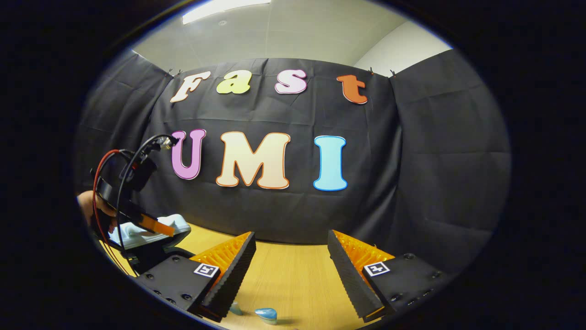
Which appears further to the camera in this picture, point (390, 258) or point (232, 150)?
point (232, 150)

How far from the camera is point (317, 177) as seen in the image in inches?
28.23

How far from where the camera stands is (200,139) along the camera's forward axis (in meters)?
0.647

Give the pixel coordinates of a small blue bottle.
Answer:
[266, 315]

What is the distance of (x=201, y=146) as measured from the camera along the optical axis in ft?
2.143

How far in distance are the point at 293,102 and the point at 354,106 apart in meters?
0.372

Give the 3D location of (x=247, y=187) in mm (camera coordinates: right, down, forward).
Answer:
(-222, 104, 694)

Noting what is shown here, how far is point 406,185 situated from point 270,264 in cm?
86.9

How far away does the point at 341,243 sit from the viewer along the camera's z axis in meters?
0.112

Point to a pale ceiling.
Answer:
(293, 32)

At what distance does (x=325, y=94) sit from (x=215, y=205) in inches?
37.25

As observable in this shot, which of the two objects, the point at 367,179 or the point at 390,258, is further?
the point at 367,179

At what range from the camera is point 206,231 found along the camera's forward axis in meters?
0.670

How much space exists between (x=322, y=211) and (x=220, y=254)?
0.675 meters

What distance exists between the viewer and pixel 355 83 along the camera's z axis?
2.519 feet

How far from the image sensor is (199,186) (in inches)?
26.06

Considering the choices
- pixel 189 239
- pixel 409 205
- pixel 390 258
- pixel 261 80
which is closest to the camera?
pixel 390 258

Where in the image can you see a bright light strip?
(219, 9)

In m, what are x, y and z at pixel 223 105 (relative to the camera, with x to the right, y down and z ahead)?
(-0.397, -0.409, 0.696)

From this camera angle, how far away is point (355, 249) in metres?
0.097
